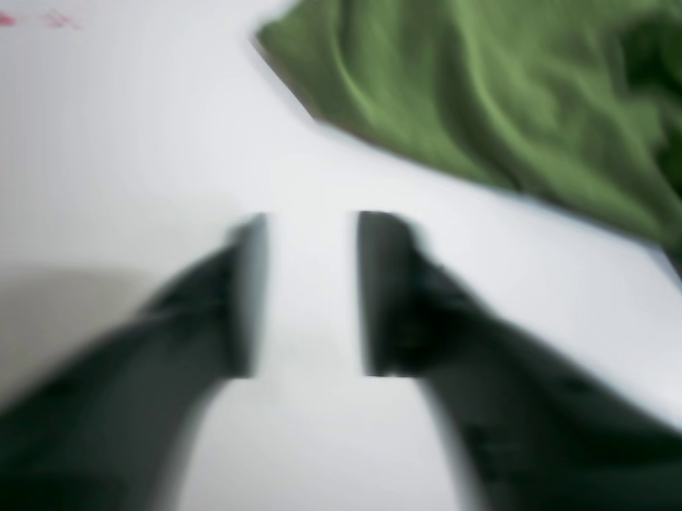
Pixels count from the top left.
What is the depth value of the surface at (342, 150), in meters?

0.246 meters.

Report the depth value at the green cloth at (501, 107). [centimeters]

24.1 centimeters.

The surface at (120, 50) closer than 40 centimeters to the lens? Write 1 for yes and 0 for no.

1

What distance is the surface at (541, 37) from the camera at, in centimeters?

25.9 centimeters.

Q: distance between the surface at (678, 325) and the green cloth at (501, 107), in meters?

0.153 meters.

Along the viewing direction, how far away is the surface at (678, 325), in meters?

0.205 meters.

